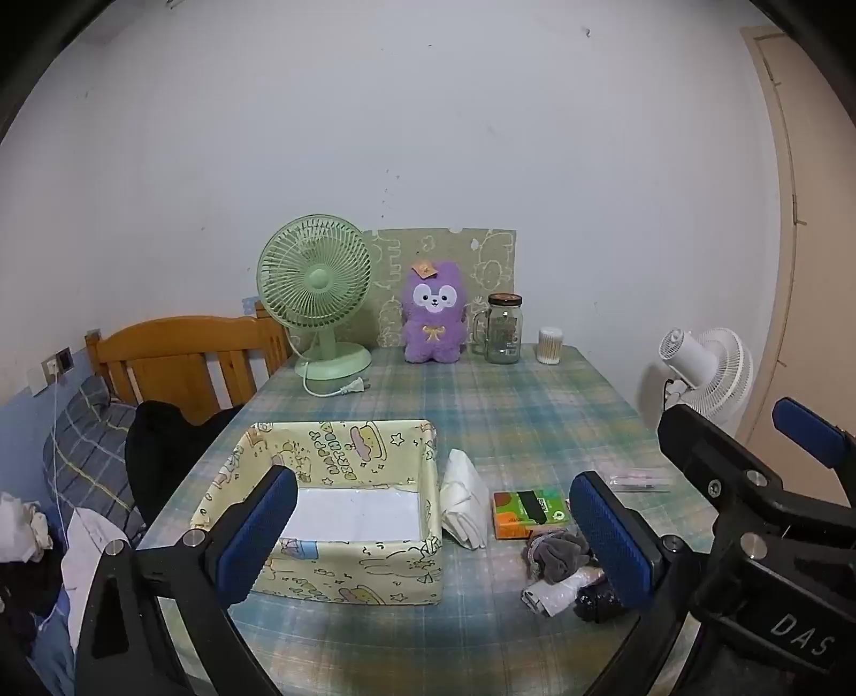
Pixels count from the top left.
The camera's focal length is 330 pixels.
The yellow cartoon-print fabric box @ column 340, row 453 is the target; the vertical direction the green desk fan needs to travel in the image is down.
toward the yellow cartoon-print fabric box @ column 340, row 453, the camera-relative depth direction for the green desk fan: closer
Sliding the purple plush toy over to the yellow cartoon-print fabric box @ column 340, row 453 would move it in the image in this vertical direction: down.
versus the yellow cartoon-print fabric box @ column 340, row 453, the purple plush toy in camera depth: farther
